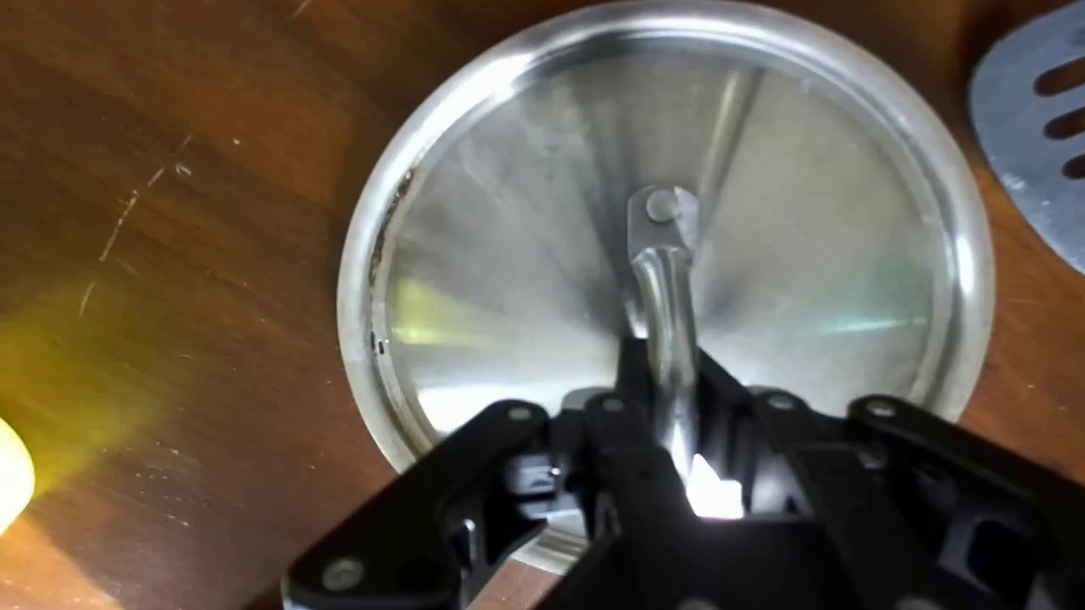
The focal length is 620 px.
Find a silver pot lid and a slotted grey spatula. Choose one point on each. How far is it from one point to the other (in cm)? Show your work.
Silver pot lid: at (709, 98), depth ≈ 16.1 cm
Slotted grey spatula: at (1026, 91), depth ≈ 15.7 cm
Gap in the image plane ≈ 7.9 cm
Depth gap = 16.1 - 15.7 = 0.4 cm
Distance = sqrt(gap in the image plane^2 + depth gap^2) = sqrt(7.9^2 + 0.4^2) = 7.9 cm
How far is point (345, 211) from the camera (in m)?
0.18
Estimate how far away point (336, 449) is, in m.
0.22
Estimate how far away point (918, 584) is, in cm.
7.3
